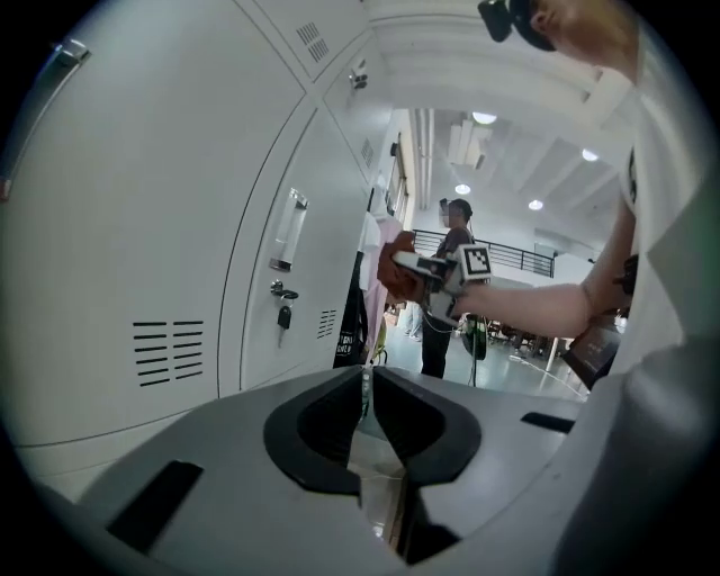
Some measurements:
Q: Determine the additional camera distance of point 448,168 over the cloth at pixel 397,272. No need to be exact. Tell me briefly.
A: The depth gap between the cloth at pixel 397,272 and the farther point 448,168 is 3.11 m.
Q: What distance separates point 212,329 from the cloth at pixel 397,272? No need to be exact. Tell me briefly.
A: The straight-line distance between point 212,329 and the cloth at pixel 397,272 is 0.29 m.
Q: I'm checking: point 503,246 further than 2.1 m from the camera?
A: Yep
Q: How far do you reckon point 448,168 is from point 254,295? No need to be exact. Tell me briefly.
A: Straight-line distance, point 448,168 to point 254,295: 4.92 m.
